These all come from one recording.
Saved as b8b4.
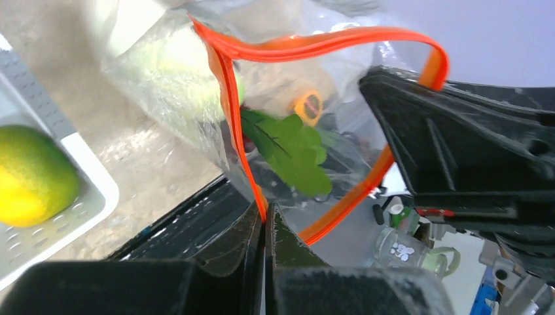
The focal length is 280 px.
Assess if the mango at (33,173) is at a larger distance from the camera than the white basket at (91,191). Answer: No
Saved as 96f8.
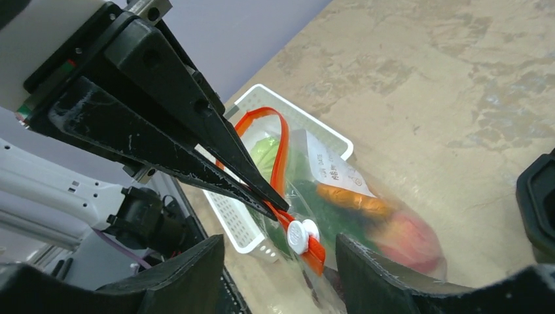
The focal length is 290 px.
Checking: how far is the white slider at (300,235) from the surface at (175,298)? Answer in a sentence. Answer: Measured in 3D, the distance from the white slider at (300,235) to the surface at (175,298) is 6.6 cm.
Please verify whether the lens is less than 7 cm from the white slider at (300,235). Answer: No
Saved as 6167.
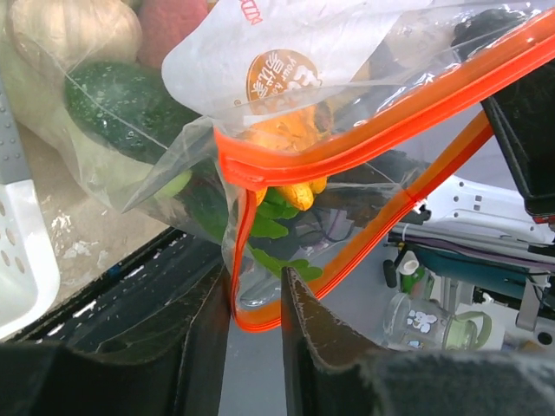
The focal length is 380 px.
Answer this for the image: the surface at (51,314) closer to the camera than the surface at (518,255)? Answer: Yes
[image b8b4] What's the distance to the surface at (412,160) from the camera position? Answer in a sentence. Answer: Along the camera's viewing axis, the surface at (412,160) is 16.2 cm out.
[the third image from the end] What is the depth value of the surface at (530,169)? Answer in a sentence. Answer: The camera's distance to the surface at (530,169) comes out to 13.0 cm.
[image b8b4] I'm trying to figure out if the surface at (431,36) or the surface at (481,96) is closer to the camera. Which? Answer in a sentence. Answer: Of the surface at (431,36) and the surface at (481,96), the lower depth value goes to the surface at (481,96).
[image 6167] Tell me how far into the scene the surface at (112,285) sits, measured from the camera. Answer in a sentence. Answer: From where the picture was taken, the surface at (112,285) is about 29.3 cm away.
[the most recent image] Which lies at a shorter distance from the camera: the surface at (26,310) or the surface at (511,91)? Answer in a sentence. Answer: Of the surface at (26,310) and the surface at (511,91), the camera is closer to the surface at (511,91).
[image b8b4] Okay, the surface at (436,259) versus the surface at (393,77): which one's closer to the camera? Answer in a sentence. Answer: Comparing the surface at (436,259) and the surface at (393,77), the smaller distance from the camera belongs to the surface at (393,77).
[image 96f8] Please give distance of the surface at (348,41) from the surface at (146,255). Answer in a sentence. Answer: A string stretched from the surface at (348,41) to the surface at (146,255) would measure 63.2 cm.
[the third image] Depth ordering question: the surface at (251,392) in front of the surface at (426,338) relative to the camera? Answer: Yes
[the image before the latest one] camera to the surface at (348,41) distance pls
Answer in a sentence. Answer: From where the picture was taken, the surface at (348,41) is about 65.7 cm away.
